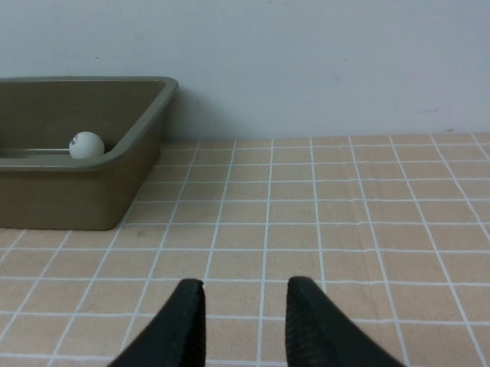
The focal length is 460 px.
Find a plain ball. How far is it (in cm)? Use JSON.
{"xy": [87, 144], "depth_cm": 54.5}
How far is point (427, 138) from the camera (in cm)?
56.9
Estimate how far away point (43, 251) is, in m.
0.431
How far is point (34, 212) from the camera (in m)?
0.441
